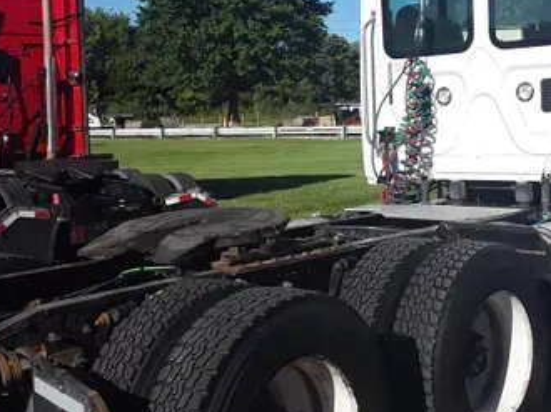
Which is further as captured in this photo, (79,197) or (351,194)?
(351,194)

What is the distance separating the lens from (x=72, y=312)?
3.51 meters

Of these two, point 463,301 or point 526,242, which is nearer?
point 463,301

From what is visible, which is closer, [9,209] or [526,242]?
[526,242]

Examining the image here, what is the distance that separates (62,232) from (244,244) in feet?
17.4

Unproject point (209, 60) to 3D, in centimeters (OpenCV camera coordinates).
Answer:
(-430, -954, 6444)

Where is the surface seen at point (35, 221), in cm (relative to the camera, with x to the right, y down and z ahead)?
(-224, 14, 934)

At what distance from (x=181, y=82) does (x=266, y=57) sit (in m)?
6.19

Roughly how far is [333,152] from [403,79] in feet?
83.6

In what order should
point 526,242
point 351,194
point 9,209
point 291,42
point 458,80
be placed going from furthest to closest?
point 291,42 > point 351,194 > point 9,209 > point 458,80 > point 526,242

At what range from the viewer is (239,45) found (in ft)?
211

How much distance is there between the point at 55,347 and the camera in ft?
11.4

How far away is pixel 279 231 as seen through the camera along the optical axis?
14.9 ft

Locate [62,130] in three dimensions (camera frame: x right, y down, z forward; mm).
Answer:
(-2739, -973, 12803)

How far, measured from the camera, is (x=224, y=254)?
4282 mm

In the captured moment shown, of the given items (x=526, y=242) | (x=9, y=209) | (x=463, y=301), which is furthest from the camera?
(x=9, y=209)

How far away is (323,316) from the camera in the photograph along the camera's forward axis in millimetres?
3465

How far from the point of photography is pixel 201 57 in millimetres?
64782

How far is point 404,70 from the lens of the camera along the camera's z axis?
6.83 meters

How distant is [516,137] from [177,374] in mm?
3939

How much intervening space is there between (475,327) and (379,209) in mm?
1671

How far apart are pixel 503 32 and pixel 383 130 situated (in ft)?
3.78

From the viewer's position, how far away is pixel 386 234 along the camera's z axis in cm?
511
